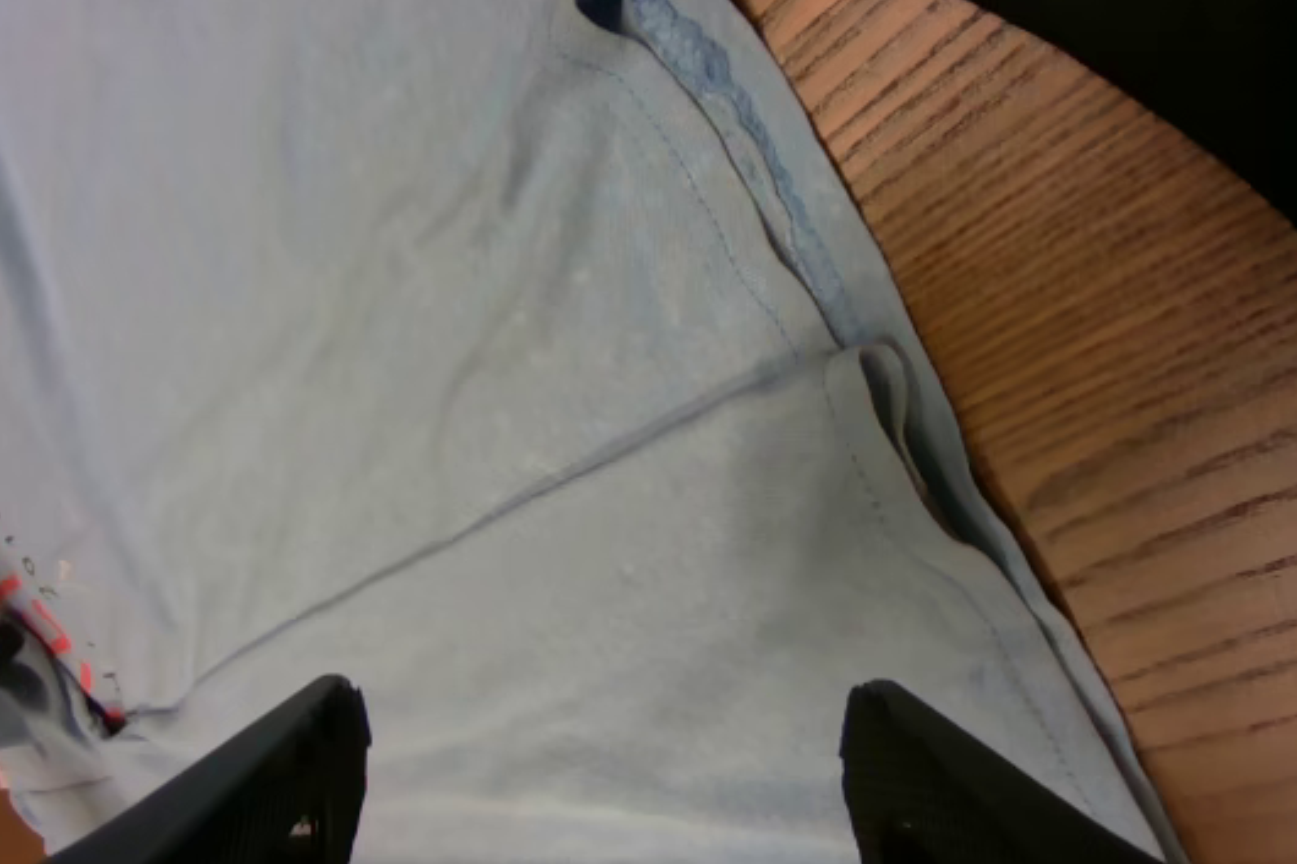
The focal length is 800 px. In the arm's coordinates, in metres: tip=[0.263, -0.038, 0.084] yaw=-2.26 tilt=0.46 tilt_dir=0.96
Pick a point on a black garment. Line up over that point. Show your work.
Black garment: at (1259, 67)
Spot straight below the gripper: (798, 418)
Error right in the image ~ 0.059 m
Error up in the image ~ 0.071 m
Image right, in the arm's axes = (cos(yaw), sin(yaw)) = (cos(-2.26), sin(-2.26)) = (-0.636, -0.772)
Image up, in the arm's axes = (-sin(yaw), cos(yaw)) = (0.772, -0.636)
Move = error right * image right + error up * image up = 0.059 * (-0.636, -0.772) + 0.071 * (0.772, -0.636) = (0.017, -0.091) m
New position = tip + move = (0.263, -0.038) + (0.017, -0.091) = (0.280, -0.129) m
Length of the move = sqrt(0.017**2 + (-0.091)**2) = 0.093 m
Already lined up (within 0.02 m)? 0.093 >= 0.02, so no
